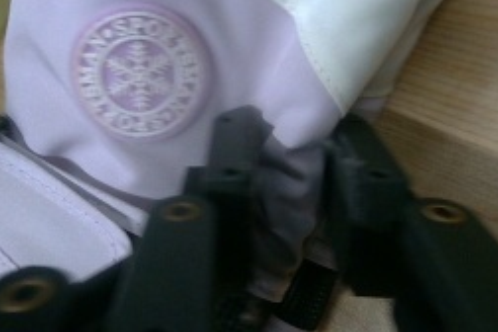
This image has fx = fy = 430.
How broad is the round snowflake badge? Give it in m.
0.028 m
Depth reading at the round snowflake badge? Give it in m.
0.089 m
